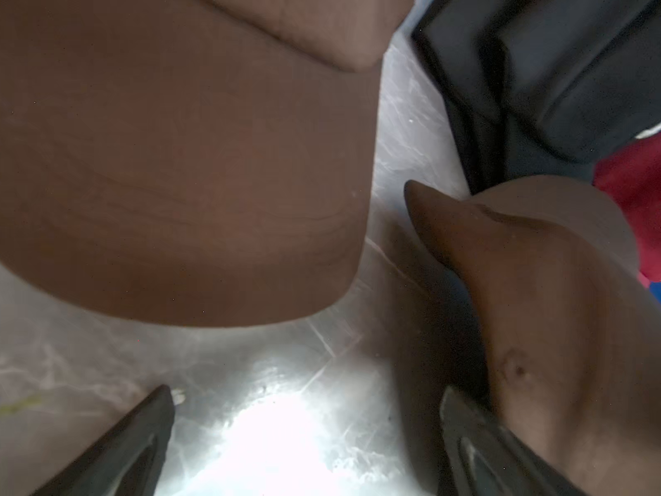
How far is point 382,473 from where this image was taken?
155 mm

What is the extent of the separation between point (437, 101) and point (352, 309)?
147mm

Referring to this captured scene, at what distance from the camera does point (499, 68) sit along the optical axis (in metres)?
0.158

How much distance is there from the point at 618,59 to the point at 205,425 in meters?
0.257

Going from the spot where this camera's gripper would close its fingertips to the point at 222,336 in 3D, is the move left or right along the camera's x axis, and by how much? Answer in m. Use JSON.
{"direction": "left", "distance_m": 0.035}

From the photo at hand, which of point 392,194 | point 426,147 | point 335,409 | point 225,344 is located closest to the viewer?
point 225,344

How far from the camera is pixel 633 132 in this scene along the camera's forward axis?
0.195 metres

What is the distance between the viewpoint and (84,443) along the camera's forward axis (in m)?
0.081

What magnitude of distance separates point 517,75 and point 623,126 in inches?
3.60

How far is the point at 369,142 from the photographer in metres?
0.152

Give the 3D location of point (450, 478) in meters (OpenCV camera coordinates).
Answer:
(0.077, 0.141, 0.190)

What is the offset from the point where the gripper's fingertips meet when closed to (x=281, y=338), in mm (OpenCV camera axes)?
(-15, -12, 25)

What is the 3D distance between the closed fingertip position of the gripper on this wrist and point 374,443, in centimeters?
8.1

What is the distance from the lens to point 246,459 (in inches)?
4.36

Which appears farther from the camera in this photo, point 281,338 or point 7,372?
point 281,338

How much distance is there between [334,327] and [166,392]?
2.97 inches

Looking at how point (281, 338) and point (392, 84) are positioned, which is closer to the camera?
point (281, 338)

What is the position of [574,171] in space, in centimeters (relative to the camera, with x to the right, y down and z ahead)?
(17.9, -5.3, 21.8)

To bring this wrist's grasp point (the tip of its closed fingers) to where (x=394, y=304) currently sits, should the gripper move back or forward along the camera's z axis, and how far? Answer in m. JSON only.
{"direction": "forward", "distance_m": 0.069}

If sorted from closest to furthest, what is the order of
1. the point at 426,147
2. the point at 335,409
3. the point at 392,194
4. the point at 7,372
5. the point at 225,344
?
the point at 7,372, the point at 225,344, the point at 335,409, the point at 392,194, the point at 426,147

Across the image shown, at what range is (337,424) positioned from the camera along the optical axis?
13.8 cm

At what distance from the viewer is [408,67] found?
0.178 metres

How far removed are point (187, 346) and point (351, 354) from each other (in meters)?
0.079

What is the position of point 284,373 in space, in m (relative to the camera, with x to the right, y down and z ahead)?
(-0.021, 0.051, 0.122)

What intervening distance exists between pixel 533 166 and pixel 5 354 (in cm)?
27.4

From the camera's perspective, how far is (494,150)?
0.635 ft
